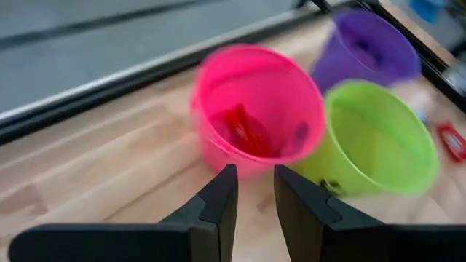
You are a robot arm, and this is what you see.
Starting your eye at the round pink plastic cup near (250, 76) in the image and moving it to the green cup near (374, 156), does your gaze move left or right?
Right
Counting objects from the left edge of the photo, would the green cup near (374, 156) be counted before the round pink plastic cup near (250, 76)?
No
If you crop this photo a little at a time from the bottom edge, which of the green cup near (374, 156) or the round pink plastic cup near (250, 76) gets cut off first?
The green cup
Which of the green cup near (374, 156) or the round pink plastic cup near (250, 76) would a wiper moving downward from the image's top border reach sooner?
The round pink plastic cup
